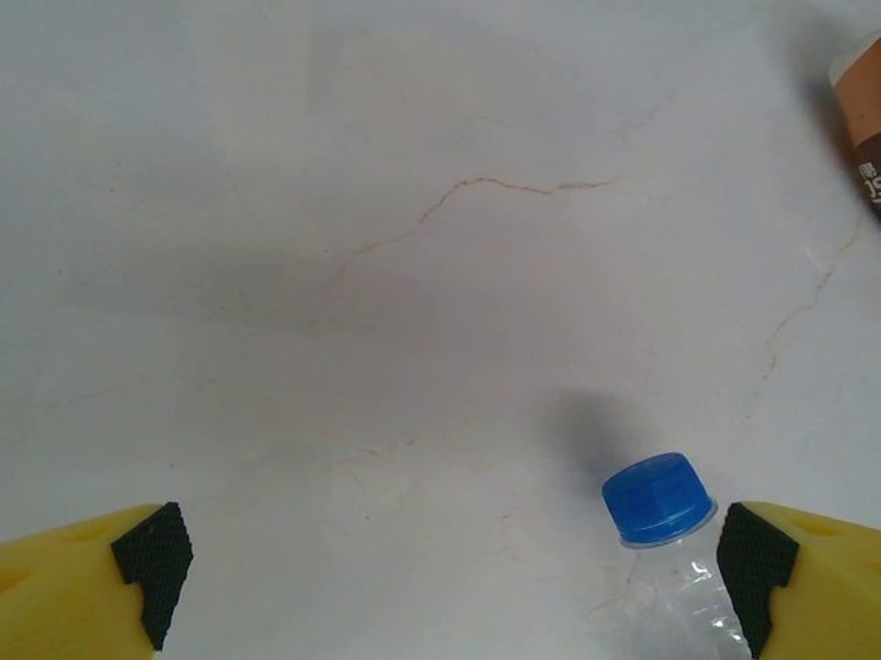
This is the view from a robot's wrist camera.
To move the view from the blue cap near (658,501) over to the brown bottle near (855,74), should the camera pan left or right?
right
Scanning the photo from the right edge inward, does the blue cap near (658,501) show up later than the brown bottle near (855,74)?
yes
